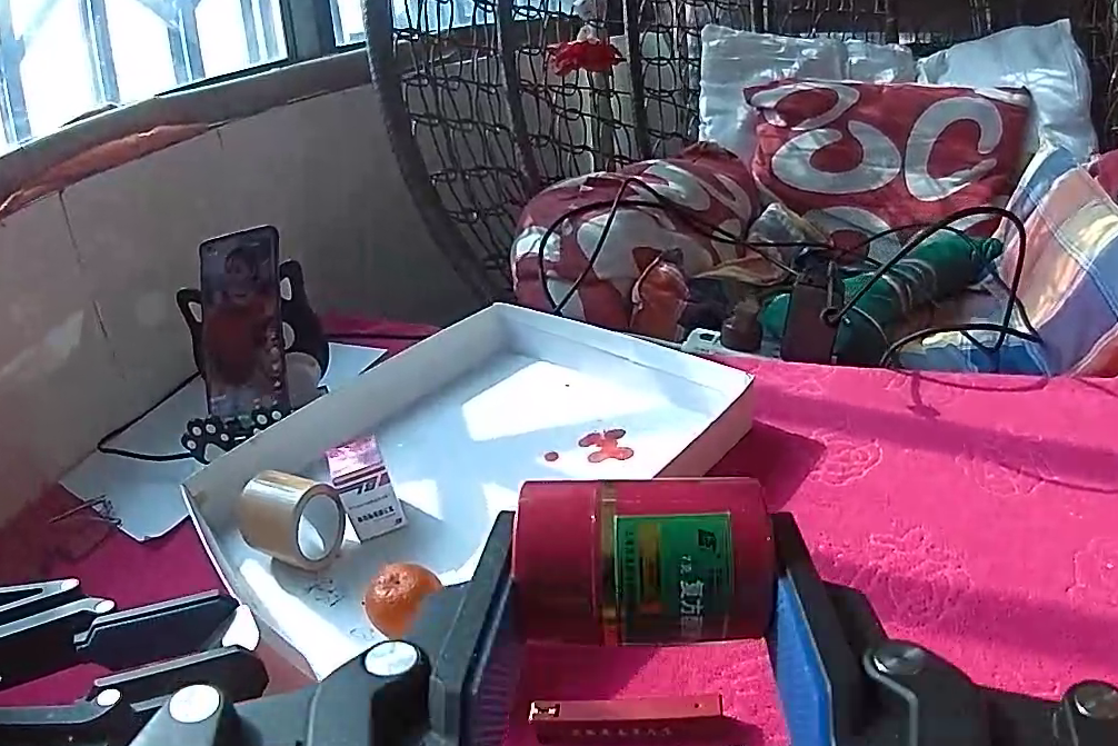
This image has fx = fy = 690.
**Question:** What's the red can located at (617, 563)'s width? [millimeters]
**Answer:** approximately 27 mm

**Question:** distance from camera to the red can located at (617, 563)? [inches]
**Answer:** approximately 3.9 in

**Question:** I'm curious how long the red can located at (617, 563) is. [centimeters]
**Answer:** approximately 4.0 cm

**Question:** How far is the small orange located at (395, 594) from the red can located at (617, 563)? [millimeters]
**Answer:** approximately 244 mm

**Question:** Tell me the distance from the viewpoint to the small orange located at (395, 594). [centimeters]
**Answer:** approximately 29.8 cm

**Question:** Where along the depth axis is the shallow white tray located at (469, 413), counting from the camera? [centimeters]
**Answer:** approximately 49.2 cm

